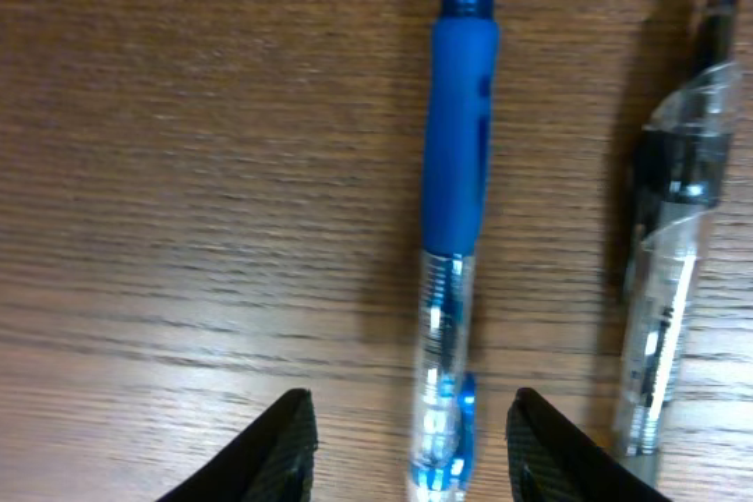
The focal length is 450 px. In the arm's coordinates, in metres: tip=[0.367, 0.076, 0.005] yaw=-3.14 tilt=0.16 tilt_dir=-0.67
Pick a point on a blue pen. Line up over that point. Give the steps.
Blue pen: pixel (466, 29)
Where the gripper would land: (418, 391)
Gap right in the image: about 0.007 m
Gap up in the image: about 0.073 m
Image right, in the arm's axes = (cos(yaw), sin(yaw)) = (cos(-3.14), sin(-3.14)) = (-1.000, -0.002)
Image up, in the arm's axes = (-sin(yaw), cos(yaw)) = (0.002, -1.000)
Move = gap right * image right + gap up * image up = 0.007 * (-1.000, -0.002) + 0.073 * (0.002, -1.000) = (-0.007, -0.073) m
Target = tip + move = (0.367, 0.076) + (-0.007, -0.073) = (0.360, 0.003) m
Length of the move = sqrt((-0.007)^2 + (-0.073)^2) = 0.073 m
Lined up to begin with (within 0.02 m)? 0.073 >= 0.02, so no
